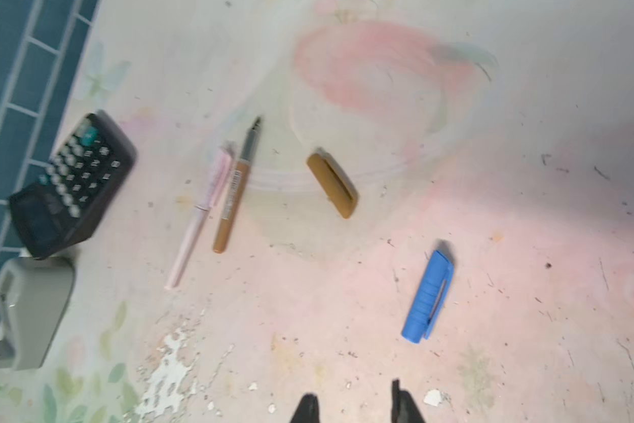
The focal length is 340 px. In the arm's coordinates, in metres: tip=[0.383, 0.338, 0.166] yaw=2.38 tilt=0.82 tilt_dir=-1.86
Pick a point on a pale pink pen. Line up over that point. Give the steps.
Pale pink pen: pixel (201, 216)
Going straight down, the gripper lands at: (448, 349)
Gap right in the image ≈ -0.224 m
Gap up in the image ≈ 0.106 m
Image right, in the arm's axes = (cos(yaw), sin(yaw)) = (cos(2.38), sin(2.38)) = (-0.724, 0.690)
Image up, in the arm's axes = (-sin(yaw), cos(yaw)) = (-0.690, -0.724)
Move = gap right × image right + gap up × image up = -0.224 × (-0.724, 0.690) + 0.106 × (-0.690, -0.724) = (0.089, -0.231) m
Goal = tip + move = (0.383, 0.338) + (0.089, -0.231) = (0.472, 0.107) m
Length of the move = √(0.089² + (-0.231)²) = 0.248 m
Lined up before the move (within 0.02 m)? 0.248 ≥ 0.02, so no
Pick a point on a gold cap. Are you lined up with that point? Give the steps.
Gold cap: pixel (331, 183)
Going straight down, the gripper lands at: (448, 349)
Gap right in the image ≈ -0.079 m
Gap up in the image ≈ 0.113 m
Image right, in the arm's axes = (cos(yaw), sin(yaw)) = (cos(2.38), sin(2.38)) = (-0.724, 0.690)
Image up, in the arm's axes = (-sin(yaw), cos(yaw)) = (-0.690, -0.724)
Move = gap right × image right + gap up × image up = -0.079 × (-0.724, 0.690) + 0.113 × (-0.690, -0.724) = (-0.021, -0.136) m
Goal = tip + move = (0.383, 0.338) + (-0.021, -0.136) = (0.362, 0.202) m
Length of the move = √((-0.021)² + (-0.136)²) = 0.138 m
Lined up (within 0.02 m)? 0.138 ≥ 0.02, so no
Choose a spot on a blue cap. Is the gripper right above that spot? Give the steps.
Blue cap: pixel (429, 296)
Going straight down, the gripper lands at: (448, 349)
Gap right in the image ≈ -0.008 m
Gap up in the image ≈ 0.031 m
Image right, in the arm's axes = (cos(yaw), sin(yaw)) = (cos(2.38), sin(2.38)) = (-0.724, 0.690)
Image up, in the arm's axes = (-sin(yaw), cos(yaw)) = (-0.690, -0.724)
Move = gap right × image right + gap up × image up = -0.008 × (-0.724, 0.690) + 0.031 × (-0.690, -0.724) = (-0.016, -0.028) m
Goal = tip + move = (0.383, 0.338) + (-0.016, -0.028) = (0.367, 0.310) m
Length of the move = √((-0.016)² + (-0.028)²) = 0.032 m
Lined up (within 0.02 m)? 0.032 ≥ 0.02, so no
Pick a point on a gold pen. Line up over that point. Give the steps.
Gold pen: pixel (235, 196)
Going straight down, the gripper lands at: (448, 349)
Gap right in the image ≈ -0.180 m
Gap up in the image ≈ 0.118 m
Image right, in the arm's axes = (cos(yaw), sin(yaw)) = (cos(2.38), sin(2.38)) = (-0.724, 0.690)
Image up, in the arm's axes = (-sin(yaw), cos(yaw)) = (-0.690, -0.724)
Move = gap right × image right + gap up × image up = -0.180 × (-0.724, 0.690) + 0.118 × (-0.690, -0.724) = (0.049, -0.210) m
Goal = tip + move = (0.383, 0.338) + (0.049, -0.210) = (0.432, 0.128) m
Length of the move = √(0.049² + (-0.210)²) = 0.216 m
Lined up before the move (within 0.02 m)? 0.216 ≥ 0.02, so no
